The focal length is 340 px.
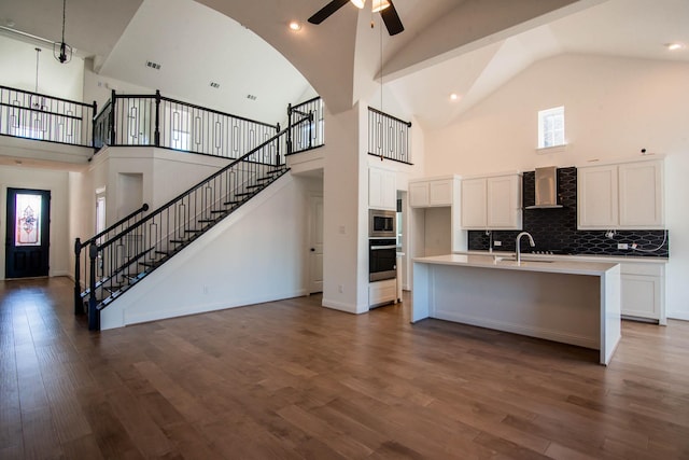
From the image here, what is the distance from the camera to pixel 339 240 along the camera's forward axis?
5.82m

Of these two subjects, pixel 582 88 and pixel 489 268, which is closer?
pixel 489 268

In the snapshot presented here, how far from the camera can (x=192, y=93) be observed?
9.32 metres

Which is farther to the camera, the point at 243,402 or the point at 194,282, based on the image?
the point at 194,282

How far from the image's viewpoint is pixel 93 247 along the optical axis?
4.59 m

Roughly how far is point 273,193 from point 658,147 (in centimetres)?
646

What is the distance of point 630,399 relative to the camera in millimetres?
2680

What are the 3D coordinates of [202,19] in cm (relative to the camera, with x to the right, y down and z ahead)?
(-328, -487, 783)

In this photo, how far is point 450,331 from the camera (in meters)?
4.51

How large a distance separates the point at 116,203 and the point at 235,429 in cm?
600

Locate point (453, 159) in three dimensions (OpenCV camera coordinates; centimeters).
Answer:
(244, -156, 755)

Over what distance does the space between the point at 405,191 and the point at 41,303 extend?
24.2 ft

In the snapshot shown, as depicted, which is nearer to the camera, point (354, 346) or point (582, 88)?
point (354, 346)

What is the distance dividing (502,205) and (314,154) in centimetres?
370

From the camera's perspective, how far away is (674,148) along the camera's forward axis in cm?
522

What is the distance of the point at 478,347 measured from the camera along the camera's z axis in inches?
153

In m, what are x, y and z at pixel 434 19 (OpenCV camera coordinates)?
(1.17, -2.72, 4.38)

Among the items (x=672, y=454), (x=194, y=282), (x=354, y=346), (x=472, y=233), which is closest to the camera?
(x=672, y=454)

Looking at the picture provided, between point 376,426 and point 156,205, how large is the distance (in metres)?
6.03

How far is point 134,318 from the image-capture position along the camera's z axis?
4.82 meters

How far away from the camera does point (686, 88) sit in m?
5.14

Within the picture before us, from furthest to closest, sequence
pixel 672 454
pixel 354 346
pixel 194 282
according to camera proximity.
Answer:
pixel 194 282
pixel 354 346
pixel 672 454

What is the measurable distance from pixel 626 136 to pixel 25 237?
14.2 m
